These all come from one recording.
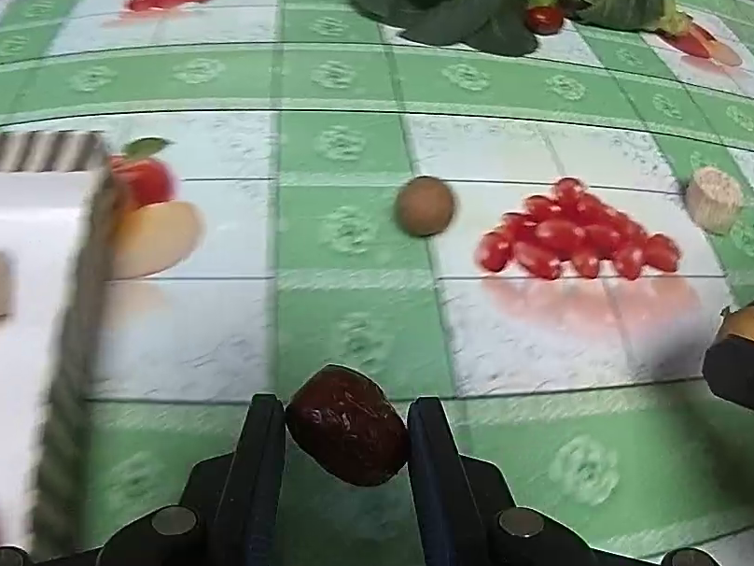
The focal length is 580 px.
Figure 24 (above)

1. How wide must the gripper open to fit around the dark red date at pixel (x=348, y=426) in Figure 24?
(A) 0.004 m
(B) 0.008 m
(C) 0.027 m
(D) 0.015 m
(C)
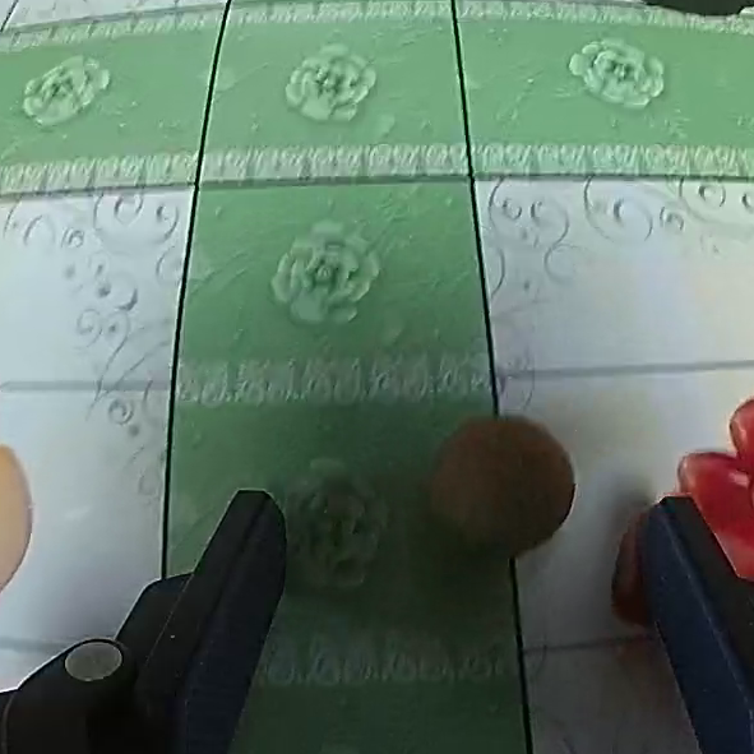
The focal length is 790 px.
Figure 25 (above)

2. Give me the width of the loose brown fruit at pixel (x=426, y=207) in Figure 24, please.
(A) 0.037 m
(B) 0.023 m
(B)
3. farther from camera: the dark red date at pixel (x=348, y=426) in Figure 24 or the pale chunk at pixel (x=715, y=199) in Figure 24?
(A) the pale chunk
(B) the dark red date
(A)
